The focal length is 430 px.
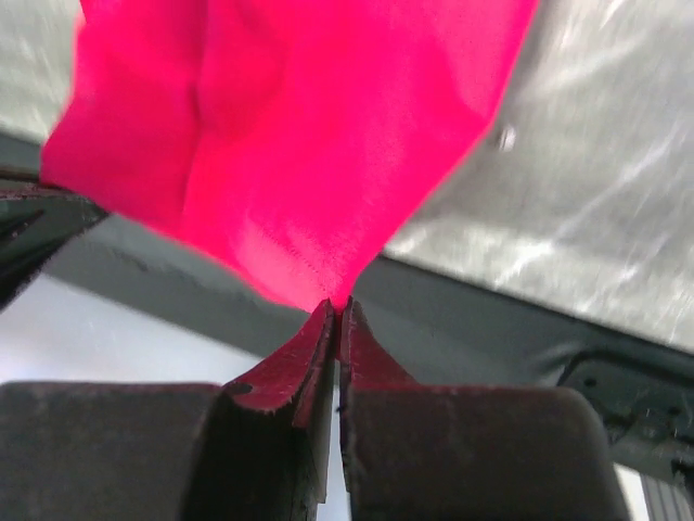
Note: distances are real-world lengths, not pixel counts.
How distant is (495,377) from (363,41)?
0.19m

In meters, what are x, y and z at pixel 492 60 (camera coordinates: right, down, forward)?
(0.048, -0.070, 0.150)

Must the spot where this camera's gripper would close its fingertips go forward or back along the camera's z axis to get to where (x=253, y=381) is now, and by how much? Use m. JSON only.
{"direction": "back", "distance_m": 0.071}

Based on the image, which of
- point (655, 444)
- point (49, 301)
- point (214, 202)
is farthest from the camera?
point (49, 301)

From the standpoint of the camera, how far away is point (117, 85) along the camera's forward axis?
18.2 cm

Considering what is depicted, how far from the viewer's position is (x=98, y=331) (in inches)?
14.43

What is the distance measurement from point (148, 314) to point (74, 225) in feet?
0.45

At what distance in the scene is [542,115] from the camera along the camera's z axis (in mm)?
164

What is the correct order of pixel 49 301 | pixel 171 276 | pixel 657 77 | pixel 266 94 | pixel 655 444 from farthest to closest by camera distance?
pixel 49 301, pixel 171 276, pixel 655 444, pixel 266 94, pixel 657 77

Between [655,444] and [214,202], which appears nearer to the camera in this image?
[214,202]

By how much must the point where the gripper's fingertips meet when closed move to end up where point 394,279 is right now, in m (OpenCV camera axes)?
(0.026, -0.007, 0.081)

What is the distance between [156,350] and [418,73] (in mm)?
307

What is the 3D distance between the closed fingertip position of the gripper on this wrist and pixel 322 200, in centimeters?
5.3

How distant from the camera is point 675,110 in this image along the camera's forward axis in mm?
149

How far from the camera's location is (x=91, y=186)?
192 millimetres

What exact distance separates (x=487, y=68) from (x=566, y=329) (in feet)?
0.44

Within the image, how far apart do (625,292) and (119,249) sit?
30.1cm

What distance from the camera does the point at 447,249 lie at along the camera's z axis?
21.0cm

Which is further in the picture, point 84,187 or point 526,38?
point 84,187

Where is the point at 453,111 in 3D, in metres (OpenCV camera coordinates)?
(0.036, -0.055, 0.158)

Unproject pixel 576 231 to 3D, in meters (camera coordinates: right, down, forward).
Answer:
(0.096, -0.012, 0.185)

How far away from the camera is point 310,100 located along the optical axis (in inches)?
6.73

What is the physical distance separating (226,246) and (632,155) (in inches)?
6.96

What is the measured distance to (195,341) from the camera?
0.32 metres

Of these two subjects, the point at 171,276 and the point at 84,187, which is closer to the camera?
the point at 84,187

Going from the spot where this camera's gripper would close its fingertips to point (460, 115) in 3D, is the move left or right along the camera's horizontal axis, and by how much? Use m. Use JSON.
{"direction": "right", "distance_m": 0.044}

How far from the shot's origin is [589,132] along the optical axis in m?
0.16
